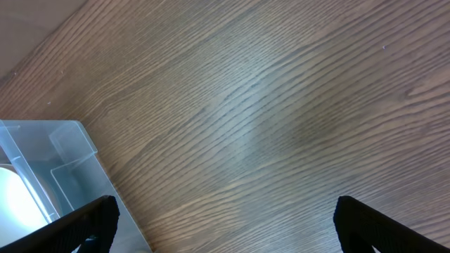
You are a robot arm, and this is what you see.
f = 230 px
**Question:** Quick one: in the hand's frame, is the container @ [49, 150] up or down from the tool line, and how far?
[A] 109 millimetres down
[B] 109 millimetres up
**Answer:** [A] 109 millimetres down

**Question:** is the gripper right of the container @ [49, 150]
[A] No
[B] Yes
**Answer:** [B] Yes

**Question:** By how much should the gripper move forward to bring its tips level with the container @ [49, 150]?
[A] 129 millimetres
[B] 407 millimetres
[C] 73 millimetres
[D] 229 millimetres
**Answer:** [D] 229 millimetres

